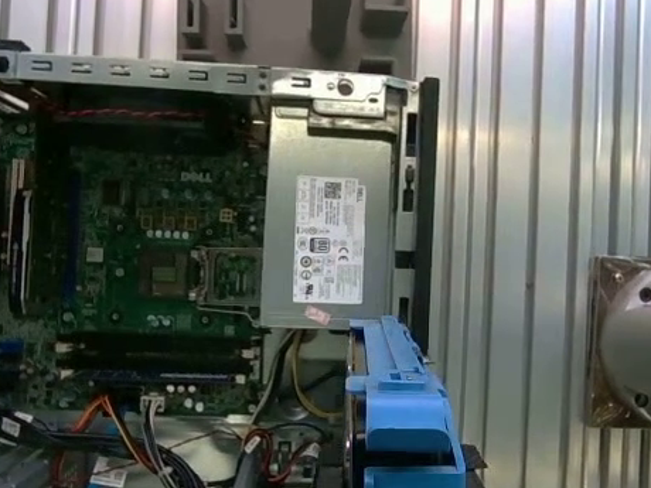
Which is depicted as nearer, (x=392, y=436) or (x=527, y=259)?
(x=392, y=436)

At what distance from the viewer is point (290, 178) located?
347mm

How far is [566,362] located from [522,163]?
19.1 centimetres

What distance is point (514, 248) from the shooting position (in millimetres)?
511

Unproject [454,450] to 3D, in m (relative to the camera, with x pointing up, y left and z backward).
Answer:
(-0.044, -0.028, -0.117)

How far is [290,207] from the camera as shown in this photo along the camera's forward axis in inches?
13.64

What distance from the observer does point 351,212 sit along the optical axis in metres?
0.347

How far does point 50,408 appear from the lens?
476 millimetres

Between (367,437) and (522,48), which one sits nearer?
(367,437)

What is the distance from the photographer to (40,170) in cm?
41.9

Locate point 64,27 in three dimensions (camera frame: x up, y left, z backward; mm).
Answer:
(190, 229, -506)

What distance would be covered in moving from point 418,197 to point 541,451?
12.47 inches

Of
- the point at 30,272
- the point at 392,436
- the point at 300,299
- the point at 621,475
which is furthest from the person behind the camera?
the point at 621,475

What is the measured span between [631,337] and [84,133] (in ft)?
1.489

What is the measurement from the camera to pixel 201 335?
1.577ft

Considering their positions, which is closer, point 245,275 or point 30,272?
point 30,272

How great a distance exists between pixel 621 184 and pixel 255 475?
414 mm

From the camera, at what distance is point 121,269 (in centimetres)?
47.8

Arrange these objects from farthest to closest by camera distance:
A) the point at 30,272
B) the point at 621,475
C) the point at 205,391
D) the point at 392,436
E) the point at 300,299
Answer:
the point at 621,475 → the point at 205,391 → the point at 30,272 → the point at 300,299 → the point at 392,436

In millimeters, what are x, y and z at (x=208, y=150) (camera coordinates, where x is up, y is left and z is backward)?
(69, 86, -424)

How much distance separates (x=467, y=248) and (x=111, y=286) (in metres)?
0.315

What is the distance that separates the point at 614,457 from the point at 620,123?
317mm

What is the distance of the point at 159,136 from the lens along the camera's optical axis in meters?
0.384
